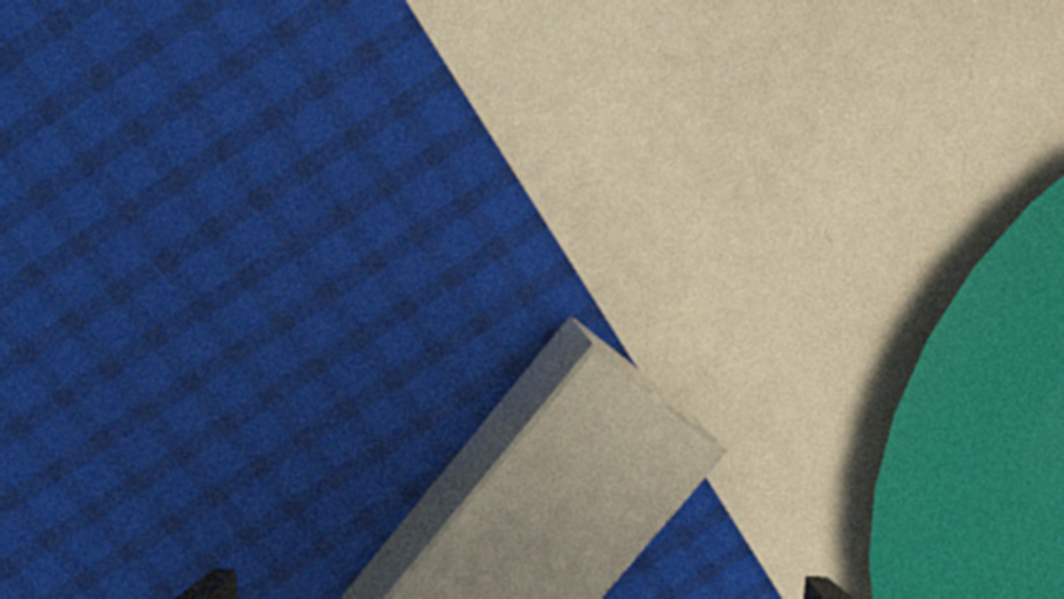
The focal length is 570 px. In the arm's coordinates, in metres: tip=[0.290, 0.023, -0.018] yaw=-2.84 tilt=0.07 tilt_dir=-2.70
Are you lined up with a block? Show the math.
Block: at (551, 486)
Where the gripper would land: (515, 515)
Gap right in the picture ≈ 0.008 m
Gap up in the picture ≈ 0.007 m
Picture right, in the arm's axes = (cos(yaw), sin(yaw)) = (cos(-2.84), sin(-2.84)) = (-0.955, -0.297)
Picture up, in the arm's axes = (-sin(yaw), cos(yaw)) = (0.297, -0.955)
Move = gap right * picture right + gap up * picture up = 0.008 * (-0.955, -0.297) + 0.007 * (0.297, -0.955) = (-0.006, -0.009) m
Goal = tip + move = (0.290, 0.023) + (-0.006, -0.009) = (0.284, 0.014) m
Distance to move = sqrt((-0.006)^2 + (-0.009)^2) = 0.011 m
Lined up (within 0.02 m)? 0.011 < 0.02, so yes
